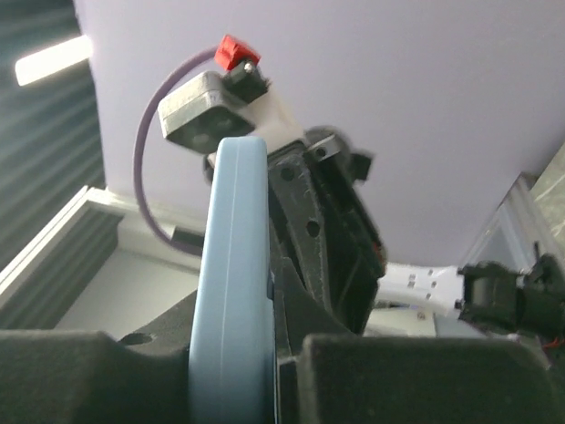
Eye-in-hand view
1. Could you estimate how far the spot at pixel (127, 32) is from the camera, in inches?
around 28.6 in
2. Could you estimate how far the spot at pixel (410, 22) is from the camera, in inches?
around 24.6 in
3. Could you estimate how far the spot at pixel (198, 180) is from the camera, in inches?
around 35.2 in
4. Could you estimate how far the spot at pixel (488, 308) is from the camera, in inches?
around 20.5 in
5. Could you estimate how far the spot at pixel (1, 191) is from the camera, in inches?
around 91.7 in
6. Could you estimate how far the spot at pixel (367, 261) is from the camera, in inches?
around 9.1 in
